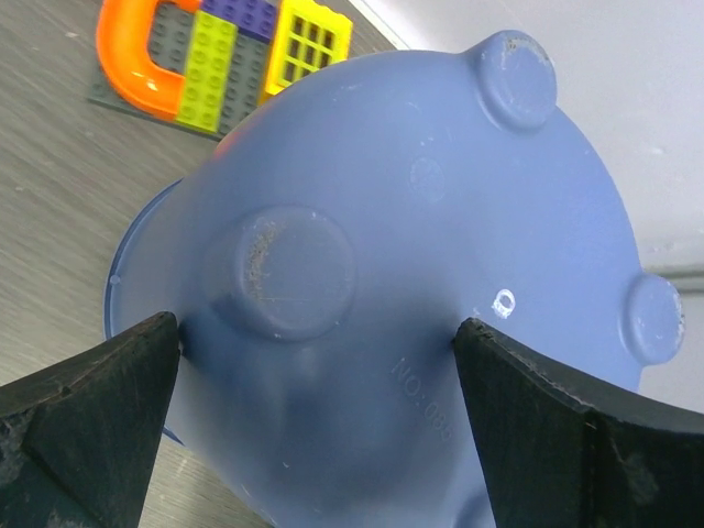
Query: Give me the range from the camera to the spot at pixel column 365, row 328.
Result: 13.2 centimeters
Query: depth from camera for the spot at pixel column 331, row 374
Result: 12.8 centimeters
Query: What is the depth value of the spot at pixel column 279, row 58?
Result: 39.1 centimeters
